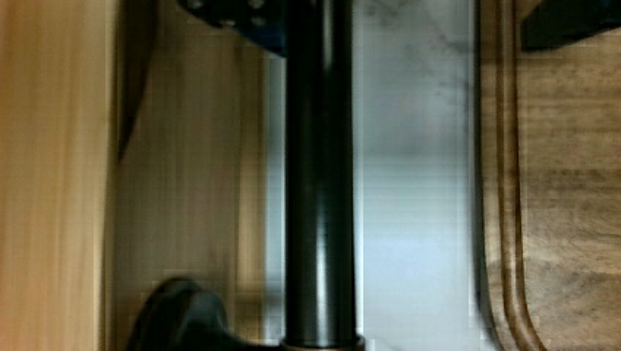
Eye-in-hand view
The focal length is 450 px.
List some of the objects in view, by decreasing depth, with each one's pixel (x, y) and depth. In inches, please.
wooden cutting board: [551, 120], 7.7 in
wooden cabinet: [131, 132], 4.5 in

